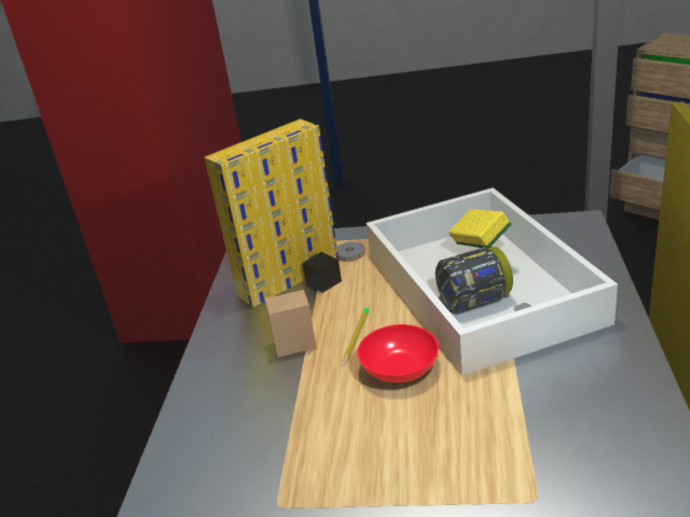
<question>How much distance separates the camera from the bowl seen at x=398, y=352? Round it.</question>
<answer>It's roughly 1.2 meters from the lens.</answer>
<question>Is pixel x=201, y=268 or the box seen at x=273, y=208 the nearer one?</question>
<answer>The box seen at x=273, y=208, I think.</answer>
<question>Say whether the pencil seen at x=356, y=334 is located less than 0.73 meters from the camera that shot this.</question>
<answer>nope</answer>
<question>Range to the jar seen at x=473, y=278? Round it.</question>
<answer>I'd say 1.2 meters.</answer>
<question>Need to know how much deeper pixel x=609, y=47 is than pixel x=258, y=187. Round it.</question>
<answer>Pixel x=609, y=47 is farther by 1.0 meters.</answer>
<question>Is the camera closer to pixel x=104, y=343 than to pixel x=342, y=332?</question>
<answer>nope</answer>
<question>What's the z-distance of pixel x=271, y=295 from the camera? Round it.</question>
<answer>Approximately 1.3 meters.</answer>
<question>Is pixel x=301, y=268 in excess of 0.8 meters from the lens?</question>
<answer>yep</answer>
